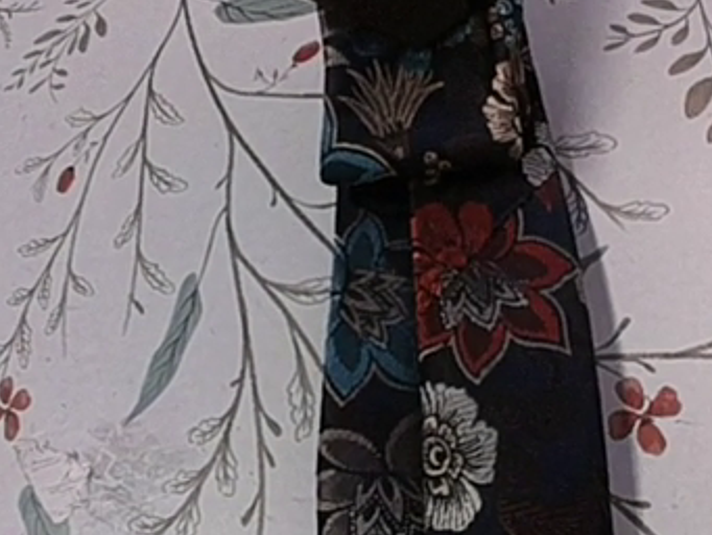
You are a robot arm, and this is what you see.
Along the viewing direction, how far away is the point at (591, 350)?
117 millimetres

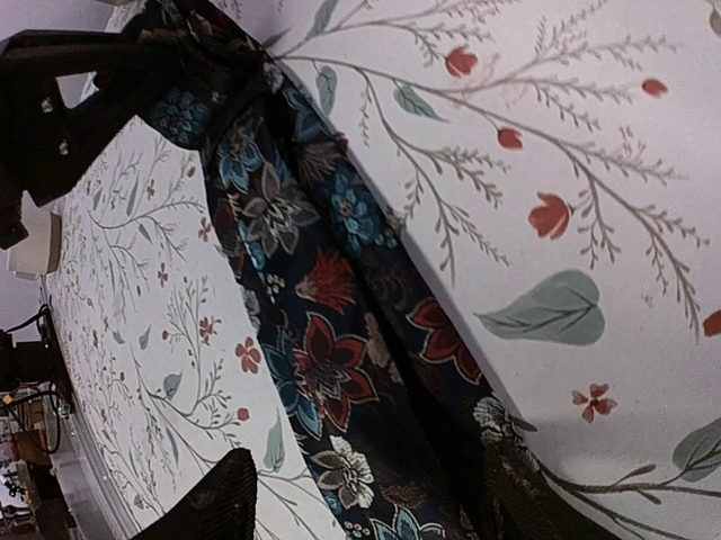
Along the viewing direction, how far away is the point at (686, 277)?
69 millimetres

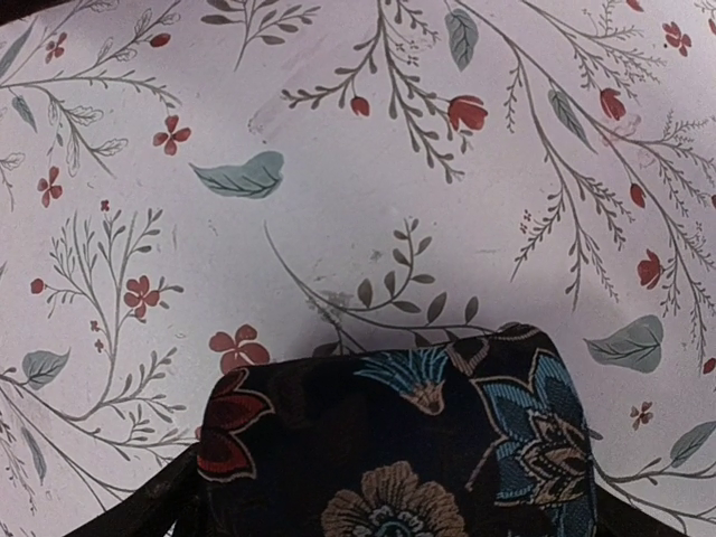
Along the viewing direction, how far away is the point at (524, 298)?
100 millimetres

